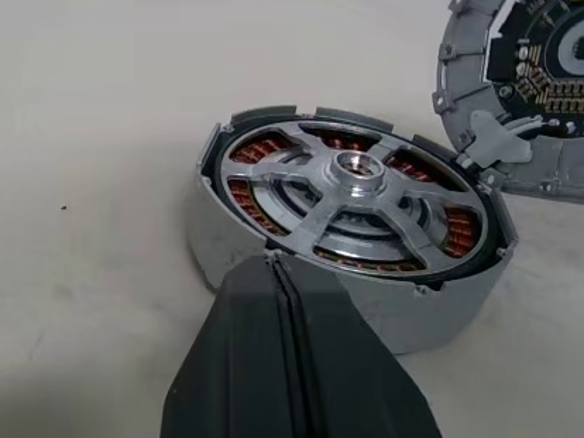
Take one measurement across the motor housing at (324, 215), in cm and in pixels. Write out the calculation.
Real size ≈ 8.6 cm
Edges: (198, 171), (500, 276)
Size in pixels = √((500 − 198)² + (276 − 171)²) = 320 px
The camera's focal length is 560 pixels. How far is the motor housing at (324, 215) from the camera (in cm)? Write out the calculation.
Depth = focal length × real size / size in pixels = 560 × 8.6 / 320 = 15.1 cm
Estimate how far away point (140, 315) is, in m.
0.15
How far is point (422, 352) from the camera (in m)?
0.15
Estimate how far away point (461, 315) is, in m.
0.15
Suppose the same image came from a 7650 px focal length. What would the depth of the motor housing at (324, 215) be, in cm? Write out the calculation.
Depth = focal length × real size / size in pixels = 7650 × 8.6 / 320 = 205.6 cm
